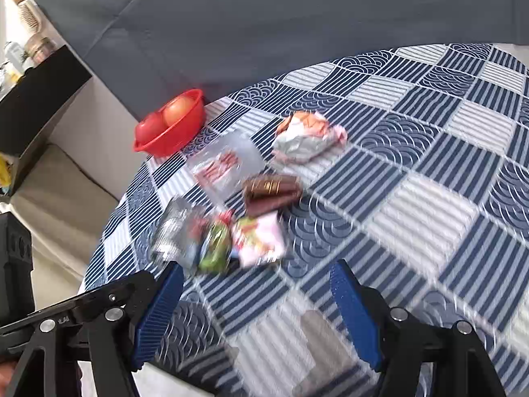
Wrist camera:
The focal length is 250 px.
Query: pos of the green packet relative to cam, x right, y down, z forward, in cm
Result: (-4.1, 4.4, 25.1)
